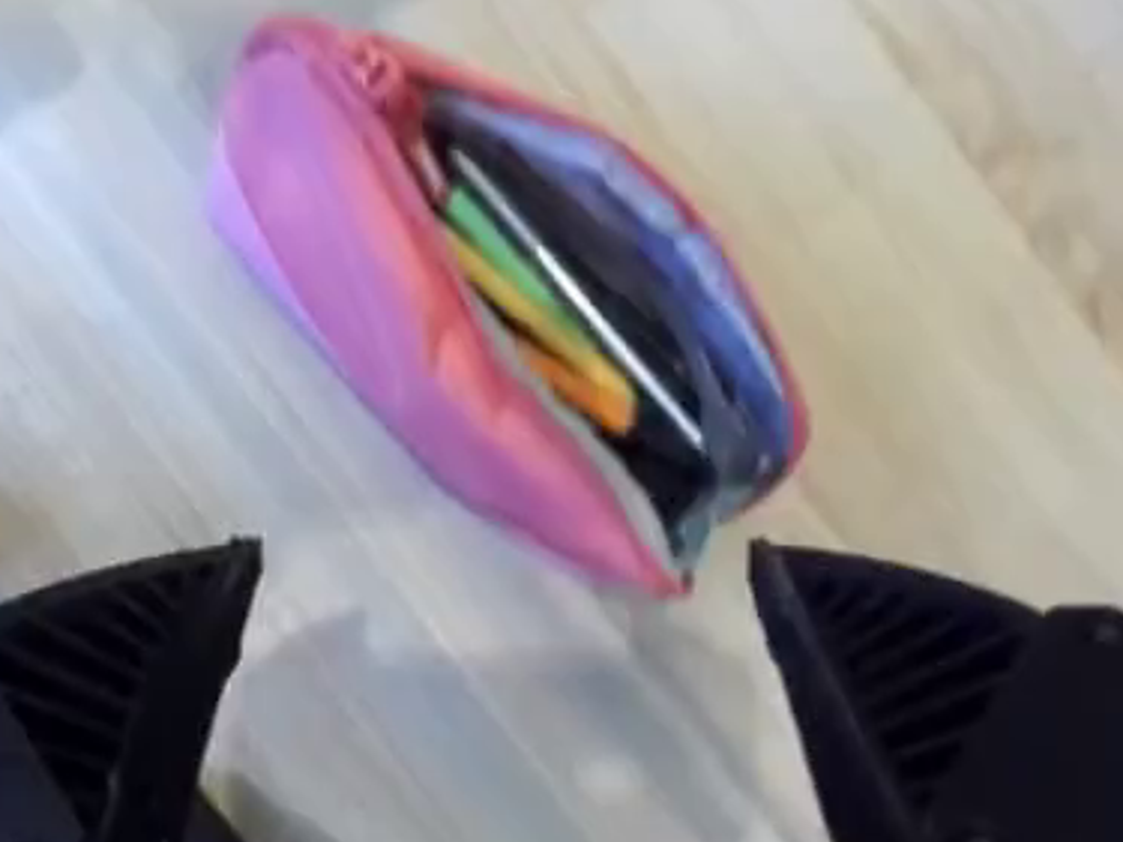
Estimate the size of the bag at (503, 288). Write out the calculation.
Physical span ~ 22.4 cm
Endpoints: (243, 60), (747, 503)
Apparent span = sqrt((747 - 243)**2 + (503 - 60)**2) = 671 px
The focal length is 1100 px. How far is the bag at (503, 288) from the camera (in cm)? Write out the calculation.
Depth = focal length * physical span / apparent span = 1100 * 22.4 / 671 = 36.7 cm
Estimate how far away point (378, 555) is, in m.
0.406
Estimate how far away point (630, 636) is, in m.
0.414
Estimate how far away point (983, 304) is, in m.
0.436
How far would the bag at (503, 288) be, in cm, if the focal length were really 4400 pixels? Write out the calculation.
Depth = focal length * physical span / apparent span = 4400 * 22.4 / 671 = 146.9 cm
